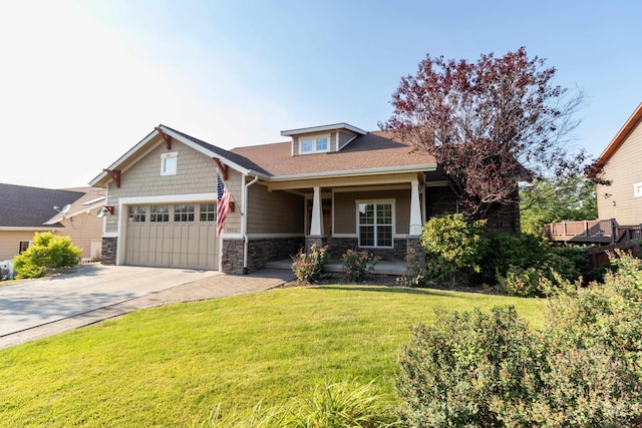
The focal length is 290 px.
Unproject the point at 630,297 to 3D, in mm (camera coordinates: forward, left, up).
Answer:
(2514, -2680, -721)

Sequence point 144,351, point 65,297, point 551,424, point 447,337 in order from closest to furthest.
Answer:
point 551,424 < point 447,337 < point 144,351 < point 65,297

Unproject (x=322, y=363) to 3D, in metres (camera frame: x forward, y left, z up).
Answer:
(3.48, -0.02, -1.79)

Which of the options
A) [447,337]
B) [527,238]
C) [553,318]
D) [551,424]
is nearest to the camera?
[551,424]

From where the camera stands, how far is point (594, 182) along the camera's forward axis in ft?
31.8

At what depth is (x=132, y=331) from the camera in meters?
4.70

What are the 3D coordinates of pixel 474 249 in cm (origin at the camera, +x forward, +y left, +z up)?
(812, -431, -98)

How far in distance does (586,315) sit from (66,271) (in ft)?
48.5

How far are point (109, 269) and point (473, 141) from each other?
14.0 metres

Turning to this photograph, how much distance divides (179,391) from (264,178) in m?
8.44

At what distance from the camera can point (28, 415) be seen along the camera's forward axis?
8.63ft

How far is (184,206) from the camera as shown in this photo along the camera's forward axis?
11.7 m

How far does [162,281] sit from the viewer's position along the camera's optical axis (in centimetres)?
902

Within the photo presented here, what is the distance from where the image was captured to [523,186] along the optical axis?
31.0ft

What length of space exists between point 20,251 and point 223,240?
17.7 m

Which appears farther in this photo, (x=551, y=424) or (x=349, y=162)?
(x=349, y=162)

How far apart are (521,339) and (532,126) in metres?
9.53

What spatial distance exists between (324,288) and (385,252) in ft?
15.6

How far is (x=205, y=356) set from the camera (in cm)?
368

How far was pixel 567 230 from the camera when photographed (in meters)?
18.8

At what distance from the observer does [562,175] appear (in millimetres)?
9484

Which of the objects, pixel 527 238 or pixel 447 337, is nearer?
pixel 447 337

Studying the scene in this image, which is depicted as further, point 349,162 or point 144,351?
point 349,162
